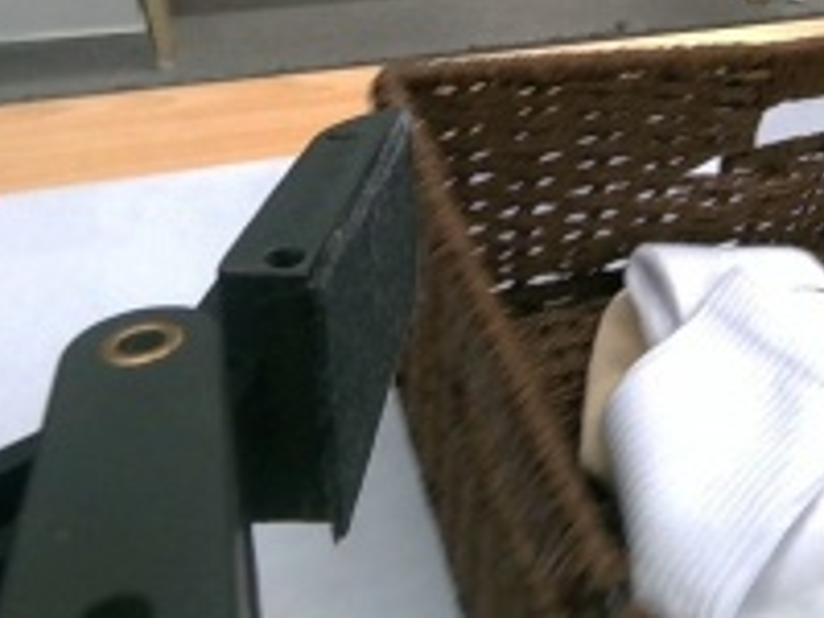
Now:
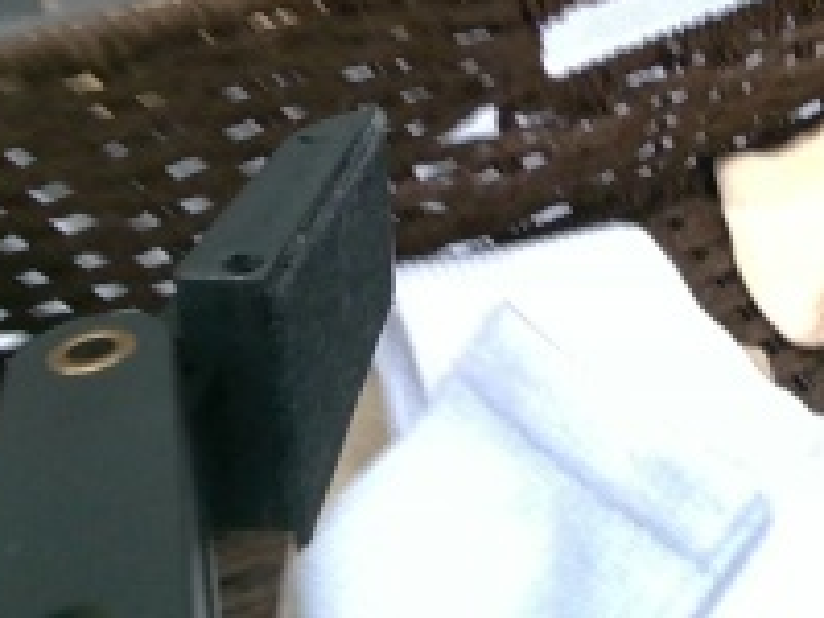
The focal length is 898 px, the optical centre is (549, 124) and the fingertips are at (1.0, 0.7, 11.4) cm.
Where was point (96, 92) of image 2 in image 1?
[529, 99]
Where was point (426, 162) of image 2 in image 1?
[675, 186]
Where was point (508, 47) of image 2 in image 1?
[742, 120]
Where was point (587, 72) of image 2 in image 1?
[778, 146]
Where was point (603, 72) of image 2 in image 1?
[788, 148]
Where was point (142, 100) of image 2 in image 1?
[548, 110]
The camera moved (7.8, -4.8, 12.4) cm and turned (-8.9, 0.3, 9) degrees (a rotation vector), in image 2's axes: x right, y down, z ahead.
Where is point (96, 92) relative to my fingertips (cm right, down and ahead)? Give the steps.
Match in image 1: (529, 99)
Lens distortion: small
Corrected for the turn = (529, 99) rotated by (8.9, -0.3, -9) degrees = (509, -38)
Parallax in x = 509 - 96 = 413 px
Pixels from centre = 509 - 549 = -40 px
Depth = (focal length * move right - pixels from centre * move ahead) / parallax = (898 * 7.8 - (-40) * 12.4) / 413 = (7004.4 - (-496)) / 413 = 7500.4 / 413 = 18.2 cm
Right of the camera = (x - centre x) * depth / focal length = (96 - 549) * 18.2 / 898 = -9.2 cm
Down from the camera = (y - centre y) * depth / focal length = (92 - 124) * 18.2 / 898 = -0.6 cm
From the fingertips = (right, down, depth) - fingertips = (-9.2, -0.6, 18.2) - (1.0, 0.7, 11.4) = (-10.2, -1.3, 6.8) cm
Would the fingertips close on that exact spot? no
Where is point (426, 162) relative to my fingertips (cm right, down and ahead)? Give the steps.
Match in image 1: (675, 186)
Lens distortion: small
Corrected for the turn = (675, 186) rotated by (8.9, -0.3, -9) degrees = (668, 27)
Parallax in x = 668 - 426 = 242 px
Pixels from centre = 668 - 549 = 119 px
Depth = (focal length * move right - pixels from centre * move ahead) / parallax = (898 * 7.8 - 119 * 12.4) / 242 = (7004.4 - 1475.6) / 242 = 5528.8 / 242 = 22.8 cm
Right of the camera = (x - centre x) * depth / focal length = (426 - 549) * 22.8 / 898 = -3.1 cm
Down from the camera = (y - centre y) * depth / focal length = (162 - 124) * 22.8 / 898 = 1.0 cm
From the fingertips = (right, down, depth) - fingertips = (-3.1, 1.0, 22.8) - (1.0, 0.7, 11.4) = (-4.1, 0.3, 11.4) cm
Would the fingertips close on that exact spot? no
